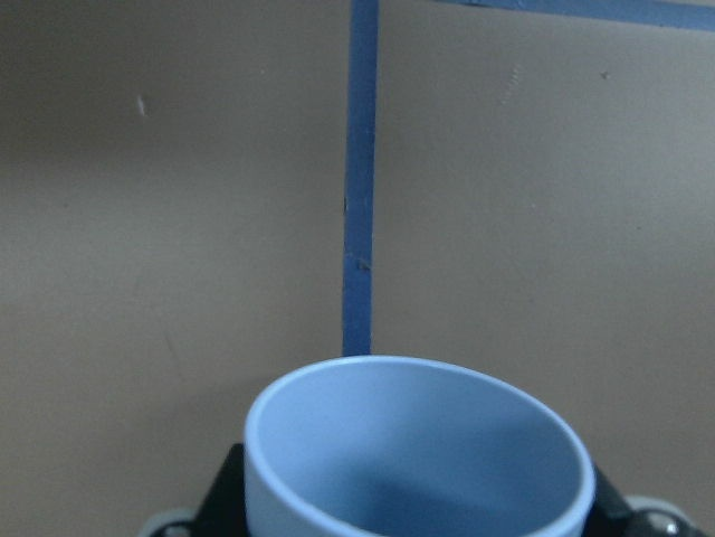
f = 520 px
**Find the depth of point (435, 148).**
Maybe 18.9 cm.

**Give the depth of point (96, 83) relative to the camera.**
Depth: 17.5 cm.

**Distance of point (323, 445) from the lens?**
The depth is 14.3 cm.

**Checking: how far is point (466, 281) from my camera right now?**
18.9 cm, roughly.

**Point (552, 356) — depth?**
Around 19.2 cm.

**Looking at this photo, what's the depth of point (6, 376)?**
Its depth is about 17.0 cm.

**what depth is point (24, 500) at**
Estimated at 17.0 cm.

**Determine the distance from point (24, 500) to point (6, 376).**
It comes to 4.1 cm.

